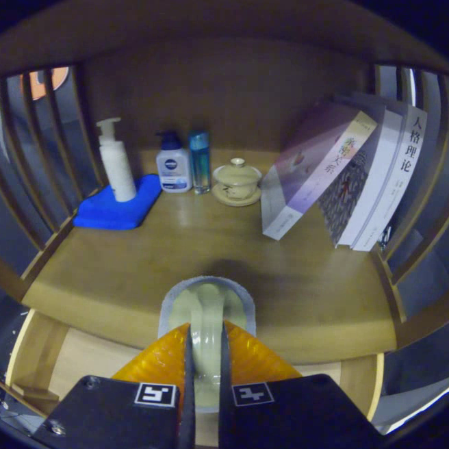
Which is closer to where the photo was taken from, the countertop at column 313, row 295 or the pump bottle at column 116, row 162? It's the countertop.
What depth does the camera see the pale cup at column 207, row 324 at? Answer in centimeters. The pale cup at column 207, row 324 sits about 13.4 centimeters away.
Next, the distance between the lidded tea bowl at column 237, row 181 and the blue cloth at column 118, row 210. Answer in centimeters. My estimate is 20.7 centimeters.
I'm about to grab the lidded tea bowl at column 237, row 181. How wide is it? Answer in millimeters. Around 72 millimeters, I'd say.
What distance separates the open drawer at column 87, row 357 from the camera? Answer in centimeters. Somewhere near 28.0 centimeters.
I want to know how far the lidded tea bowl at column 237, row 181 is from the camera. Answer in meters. The lidded tea bowl at column 237, row 181 sits about 0.343 meters away.
